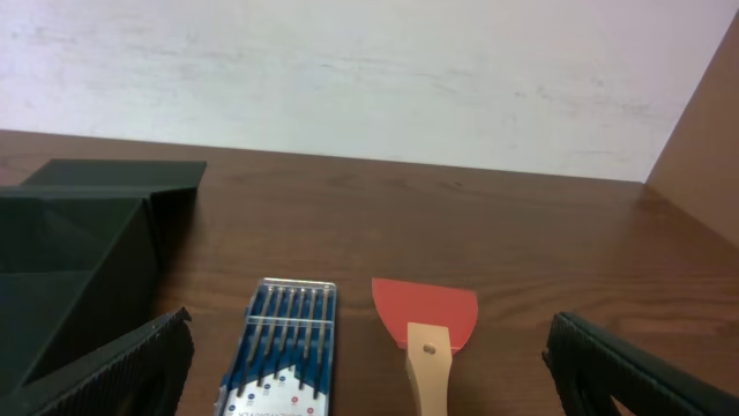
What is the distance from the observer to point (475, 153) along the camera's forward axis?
62.3 cm

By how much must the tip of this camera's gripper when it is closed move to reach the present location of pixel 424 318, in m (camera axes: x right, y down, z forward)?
(0.049, 0.059, 0.218)

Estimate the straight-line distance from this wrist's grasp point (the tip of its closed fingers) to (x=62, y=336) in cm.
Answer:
17.0

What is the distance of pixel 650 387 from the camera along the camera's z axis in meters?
0.062

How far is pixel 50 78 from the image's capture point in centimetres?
53.6

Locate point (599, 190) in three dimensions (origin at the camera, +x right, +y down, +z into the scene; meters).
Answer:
(0.389, -0.027, 0.619)

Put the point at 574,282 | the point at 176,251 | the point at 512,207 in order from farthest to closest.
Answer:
the point at 512,207, the point at 574,282, the point at 176,251

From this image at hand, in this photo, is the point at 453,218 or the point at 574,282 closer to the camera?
the point at 574,282

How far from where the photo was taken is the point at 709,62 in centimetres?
56.2

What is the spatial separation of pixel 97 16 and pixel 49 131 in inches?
8.11

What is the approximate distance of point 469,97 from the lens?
1.886 feet

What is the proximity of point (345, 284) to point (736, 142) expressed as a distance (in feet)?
1.900

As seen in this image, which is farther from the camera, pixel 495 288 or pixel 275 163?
pixel 275 163

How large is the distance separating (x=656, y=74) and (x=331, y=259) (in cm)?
57.3

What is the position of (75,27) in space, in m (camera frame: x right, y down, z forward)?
(-0.394, -0.243, 0.504)

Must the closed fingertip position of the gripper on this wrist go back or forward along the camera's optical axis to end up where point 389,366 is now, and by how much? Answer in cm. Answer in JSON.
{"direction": "forward", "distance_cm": 19.1}

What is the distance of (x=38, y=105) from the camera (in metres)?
0.556

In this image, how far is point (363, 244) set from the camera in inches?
16.43

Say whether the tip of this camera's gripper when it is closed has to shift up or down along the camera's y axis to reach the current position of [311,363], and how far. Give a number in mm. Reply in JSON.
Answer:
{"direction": "down", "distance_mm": 81}

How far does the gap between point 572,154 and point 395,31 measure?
1.183ft

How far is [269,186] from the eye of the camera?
50.7 cm

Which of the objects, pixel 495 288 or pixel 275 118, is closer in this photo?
pixel 495 288

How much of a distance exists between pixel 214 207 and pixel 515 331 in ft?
1.162

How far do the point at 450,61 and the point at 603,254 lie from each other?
330mm

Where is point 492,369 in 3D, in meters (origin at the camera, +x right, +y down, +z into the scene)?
(0.099, 0.128, 0.293)

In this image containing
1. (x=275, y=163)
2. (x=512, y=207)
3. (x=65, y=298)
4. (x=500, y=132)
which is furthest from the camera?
(x=500, y=132)

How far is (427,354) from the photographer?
0.280 meters
